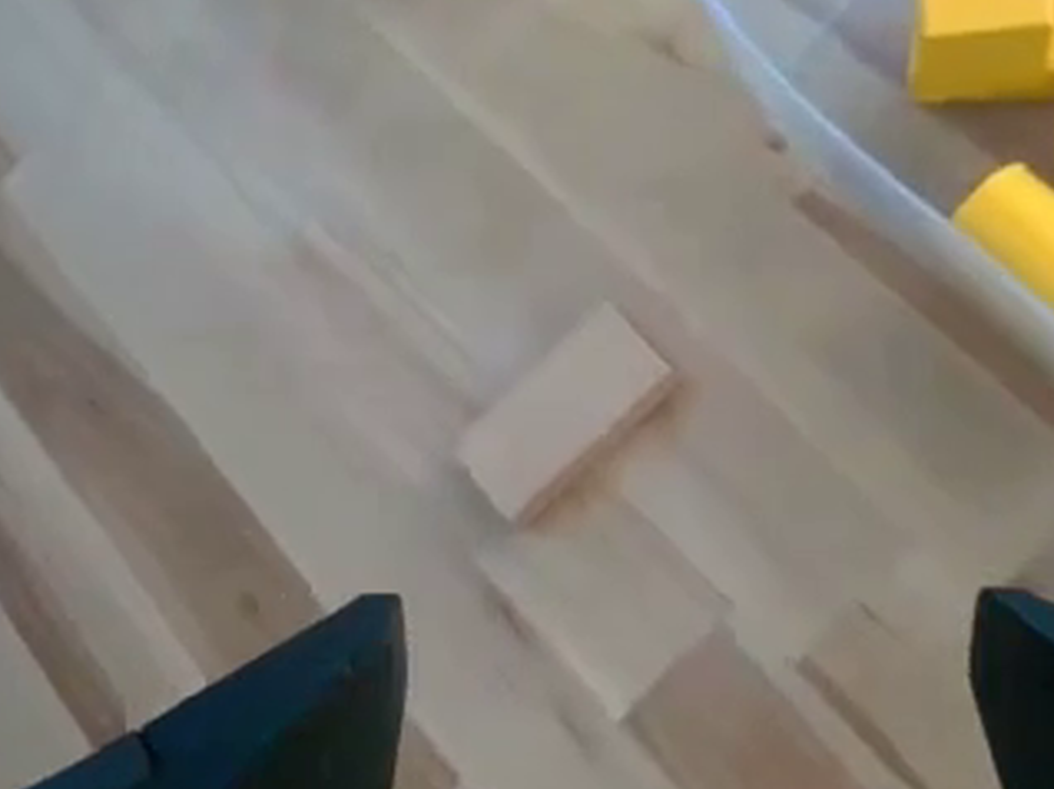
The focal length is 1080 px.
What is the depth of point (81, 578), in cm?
34.9
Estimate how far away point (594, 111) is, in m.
0.33
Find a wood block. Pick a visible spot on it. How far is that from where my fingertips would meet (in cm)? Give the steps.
Where the fingertips would meet: at (698, 635), depth ≈ 10.9 cm
Wood block: at (594, 386), depth ≈ 29.7 cm
Forward = object depth - fingertip depth = 29.7 - 10.9 = 18.8 cm
Right of the fingertips ≈ -1.0 cm
Down from the fingertips ≈ -3.6 cm
Straight-line distance = √(forward² + right² + down²) = √(18.8² + (-1.0)² + (-3.6)²) = 19.2 cm
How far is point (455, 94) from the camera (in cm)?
34.6
